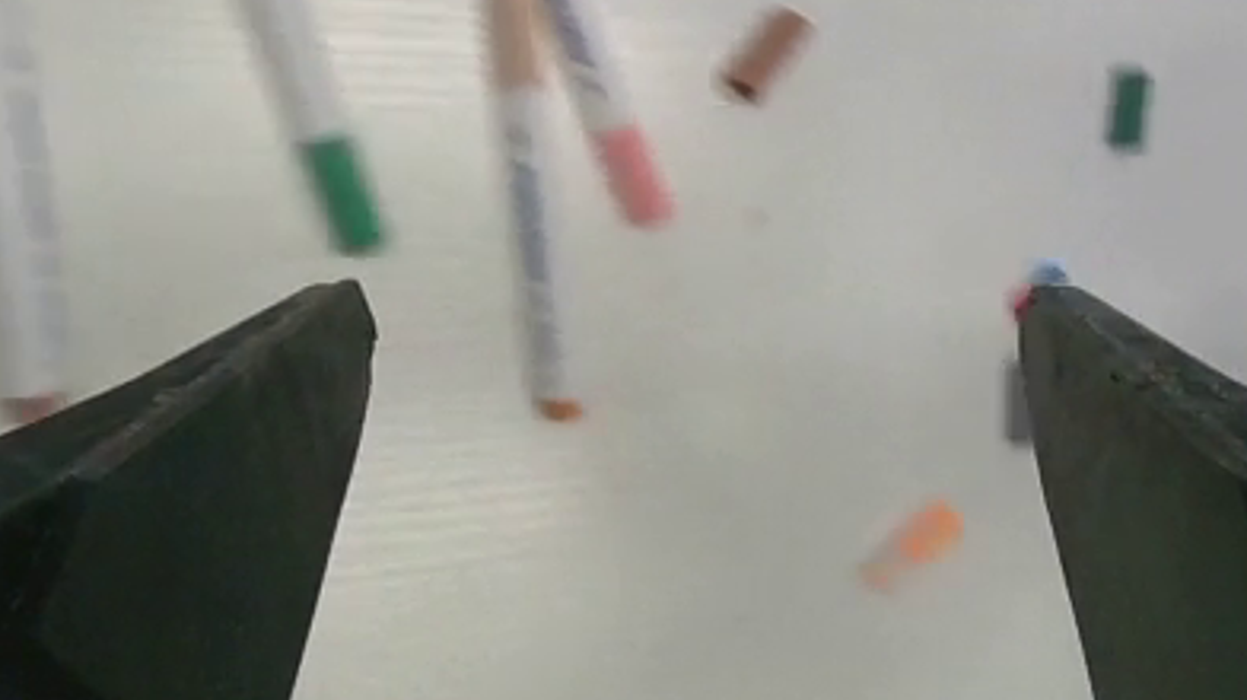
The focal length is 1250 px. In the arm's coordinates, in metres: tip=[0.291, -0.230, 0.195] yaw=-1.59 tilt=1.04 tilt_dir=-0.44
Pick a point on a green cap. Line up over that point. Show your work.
Green cap: pixel (335, 170)
Spot straight below the gripper: (279, 255)
Offset right in the image ≈ 0.014 m
Offset up in the image ≈ 0.021 m
Image right, in the arm's axes = (cos(yaw), sin(yaw)) = (cos(-1.59), sin(-1.59)) = (-0.019, -1.000)
Image up, in the arm's axes = (-sin(yaw), cos(yaw)) = (1.000, -0.019)
Move = offset right · image right + offset up · image up = 0.014 · (-0.019, -1.000) + 0.021 · (1.000, -0.019) = (0.021, -0.014) m
Goal = tip + move = (0.291, -0.230) + (0.021, -0.014) = (0.312, -0.244) m
Length of the move = √(0.021² + (-0.014)²) = 0.025 m
Lined up before moving (within 0.02 m)? 0.025 ≥ 0.02, so no
